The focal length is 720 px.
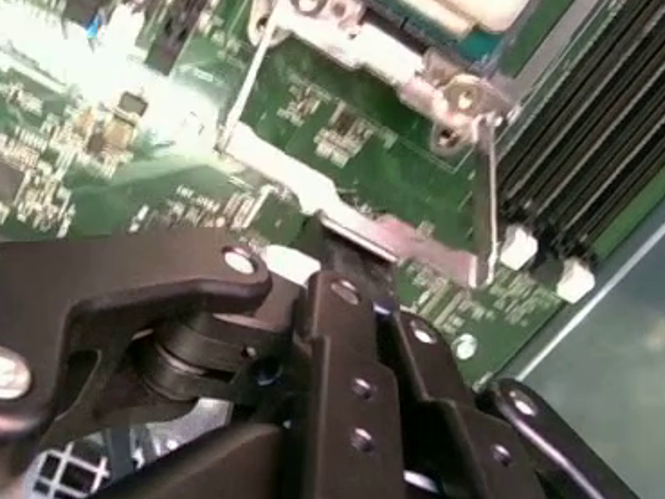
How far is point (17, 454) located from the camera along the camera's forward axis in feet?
0.217

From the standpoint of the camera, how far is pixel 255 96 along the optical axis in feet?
0.621

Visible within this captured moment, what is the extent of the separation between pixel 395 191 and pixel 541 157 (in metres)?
0.040

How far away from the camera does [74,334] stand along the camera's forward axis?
8.4 centimetres

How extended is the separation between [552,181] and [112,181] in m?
0.121

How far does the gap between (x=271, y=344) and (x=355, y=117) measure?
95mm

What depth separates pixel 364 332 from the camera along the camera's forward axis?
114mm

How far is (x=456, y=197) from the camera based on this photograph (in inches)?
8.09

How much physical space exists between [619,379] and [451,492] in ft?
0.391

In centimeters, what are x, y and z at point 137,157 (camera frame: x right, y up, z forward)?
(-5.4, 2.5, 19.6)

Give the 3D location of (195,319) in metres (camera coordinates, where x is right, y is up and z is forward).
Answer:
(-0.021, -0.011, 0.108)

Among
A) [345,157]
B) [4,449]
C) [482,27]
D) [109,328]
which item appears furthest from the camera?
[345,157]

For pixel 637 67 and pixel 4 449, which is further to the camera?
pixel 637 67

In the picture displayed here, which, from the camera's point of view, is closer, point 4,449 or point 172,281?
point 4,449

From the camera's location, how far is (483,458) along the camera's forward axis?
0.092 meters

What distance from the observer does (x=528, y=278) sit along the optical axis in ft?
0.718

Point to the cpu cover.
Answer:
(364,218)

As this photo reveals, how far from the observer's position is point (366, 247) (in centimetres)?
15.4
